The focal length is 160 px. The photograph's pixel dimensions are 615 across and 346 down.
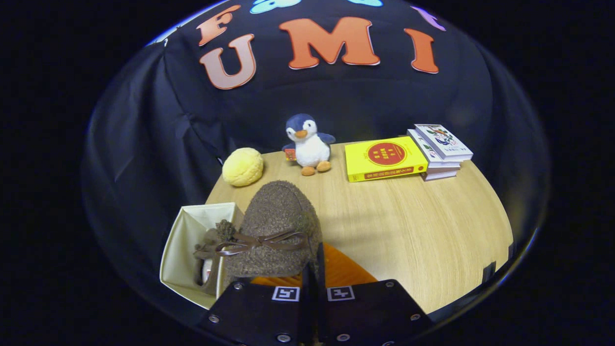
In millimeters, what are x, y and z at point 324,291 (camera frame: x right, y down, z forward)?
(8, 72, 63)

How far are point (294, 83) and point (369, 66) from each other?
32.7cm

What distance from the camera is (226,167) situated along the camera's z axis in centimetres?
53.0

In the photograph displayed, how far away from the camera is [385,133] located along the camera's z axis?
0.693 metres

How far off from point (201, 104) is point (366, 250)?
3.480 feet

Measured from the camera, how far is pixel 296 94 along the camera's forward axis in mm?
628

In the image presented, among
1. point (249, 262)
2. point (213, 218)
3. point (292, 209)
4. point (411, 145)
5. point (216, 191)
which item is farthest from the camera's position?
point (216, 191)

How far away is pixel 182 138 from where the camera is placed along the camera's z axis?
69.5 cm

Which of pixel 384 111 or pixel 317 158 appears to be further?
pixel 384 111

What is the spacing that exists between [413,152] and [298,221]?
499 millimetres

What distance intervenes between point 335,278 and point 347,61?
2.379 feet

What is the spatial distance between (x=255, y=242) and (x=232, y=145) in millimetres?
929

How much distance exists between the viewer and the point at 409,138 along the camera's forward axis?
51.9cm

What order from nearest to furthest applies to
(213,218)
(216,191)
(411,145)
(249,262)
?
(249,262)
(213,218)
(411,145)
(216,191)

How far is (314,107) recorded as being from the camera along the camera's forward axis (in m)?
0.666

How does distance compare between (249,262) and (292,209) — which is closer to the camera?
(249,262)

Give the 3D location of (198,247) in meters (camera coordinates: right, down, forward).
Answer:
(-0.293, 0.220, 0.311)

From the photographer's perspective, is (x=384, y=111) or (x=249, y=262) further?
(x=384, y=111)

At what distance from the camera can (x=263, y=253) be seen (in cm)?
10.5

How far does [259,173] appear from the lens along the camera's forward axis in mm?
579

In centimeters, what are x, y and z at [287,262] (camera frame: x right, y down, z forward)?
(-1.5, 7.2, 9.8)

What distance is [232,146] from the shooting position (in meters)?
0.910

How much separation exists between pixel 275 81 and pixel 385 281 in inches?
30.20
